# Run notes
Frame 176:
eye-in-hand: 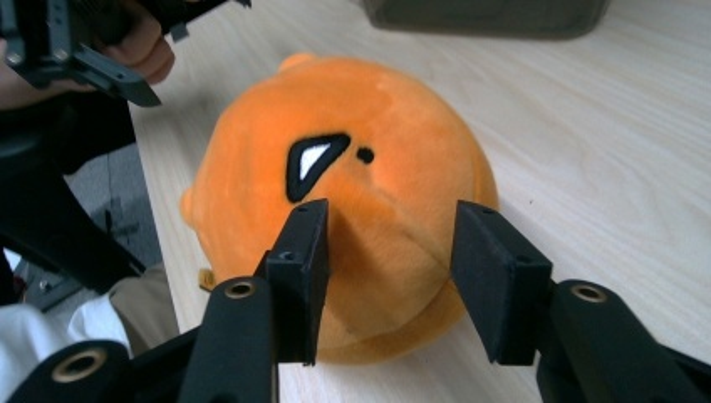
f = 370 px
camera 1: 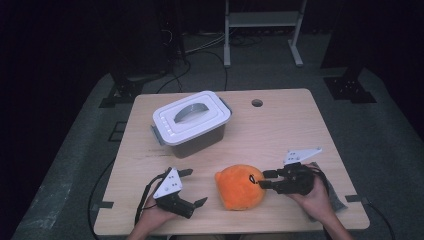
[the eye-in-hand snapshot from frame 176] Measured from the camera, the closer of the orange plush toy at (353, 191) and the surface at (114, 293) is the orange plush toy at (353, 191).
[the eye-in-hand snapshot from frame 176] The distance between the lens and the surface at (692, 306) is 15.3 cm.
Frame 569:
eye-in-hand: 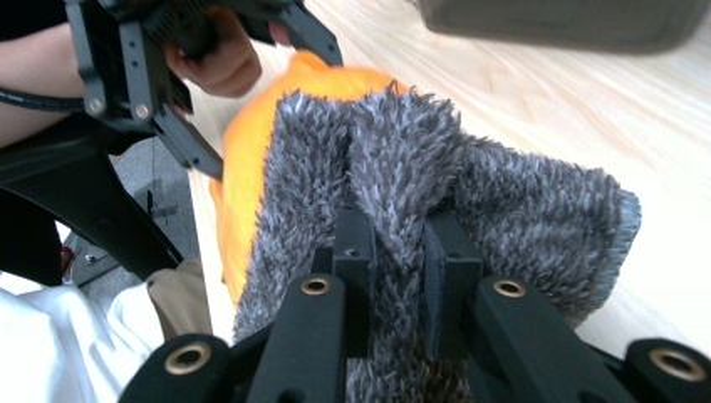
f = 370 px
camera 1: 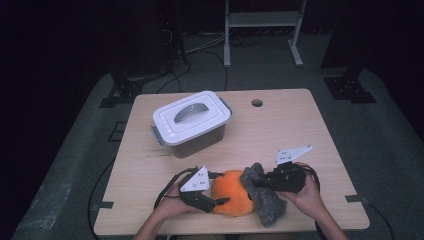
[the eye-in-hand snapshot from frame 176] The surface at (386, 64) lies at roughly 30.9 cm from the camera.
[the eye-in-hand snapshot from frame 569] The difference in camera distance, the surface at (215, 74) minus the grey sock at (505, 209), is 13.7 cm.
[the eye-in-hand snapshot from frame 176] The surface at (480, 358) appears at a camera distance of 16.3 cm.
